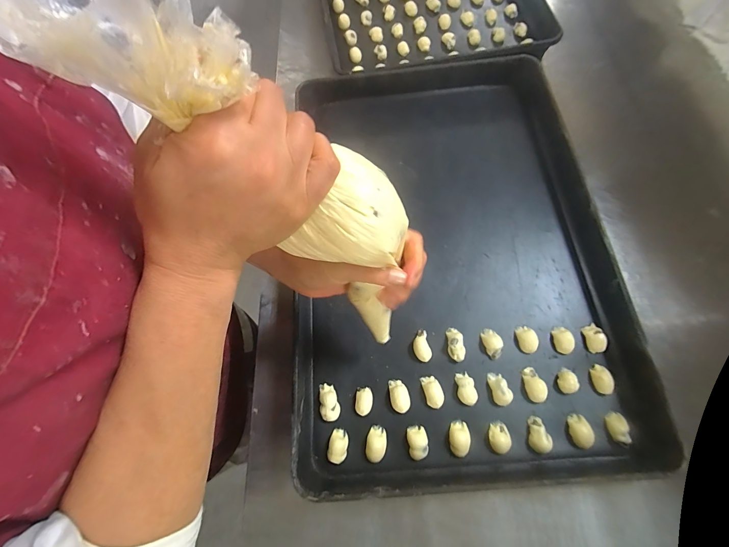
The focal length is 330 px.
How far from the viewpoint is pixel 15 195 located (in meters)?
0.131

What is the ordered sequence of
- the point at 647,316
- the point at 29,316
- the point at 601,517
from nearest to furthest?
the point at 29,316 → the point at 601,517 → the point at 647,316

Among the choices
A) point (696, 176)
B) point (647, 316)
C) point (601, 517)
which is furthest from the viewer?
point (696, 176)

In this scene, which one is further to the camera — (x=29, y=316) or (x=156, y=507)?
(x=156, y=507)

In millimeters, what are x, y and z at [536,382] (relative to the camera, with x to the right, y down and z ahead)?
(198, 125, 385)

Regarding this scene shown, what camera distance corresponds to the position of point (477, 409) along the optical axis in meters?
0.387

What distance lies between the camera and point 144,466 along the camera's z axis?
181 mm

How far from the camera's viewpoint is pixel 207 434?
0.697 ft

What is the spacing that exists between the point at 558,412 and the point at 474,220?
25.9 cm

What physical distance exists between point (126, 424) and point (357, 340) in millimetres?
278

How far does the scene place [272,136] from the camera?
0.181 m

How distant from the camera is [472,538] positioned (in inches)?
13.36

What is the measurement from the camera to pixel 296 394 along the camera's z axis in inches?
14.42

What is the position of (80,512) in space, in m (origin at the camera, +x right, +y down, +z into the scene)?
(-0.148, 0.125, 0.174)

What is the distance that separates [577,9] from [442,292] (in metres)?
0.590

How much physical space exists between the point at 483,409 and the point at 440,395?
52mm

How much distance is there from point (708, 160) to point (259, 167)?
0.612 meters

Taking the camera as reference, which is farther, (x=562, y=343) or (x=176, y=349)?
(x=562, y=343)

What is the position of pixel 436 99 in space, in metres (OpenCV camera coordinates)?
(0.119, -0.290, 0.556)

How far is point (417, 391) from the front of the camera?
0.399 meters

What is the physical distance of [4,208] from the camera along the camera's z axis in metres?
0.126

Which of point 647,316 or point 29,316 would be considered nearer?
point 29,316

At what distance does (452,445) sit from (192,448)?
0.898 feet
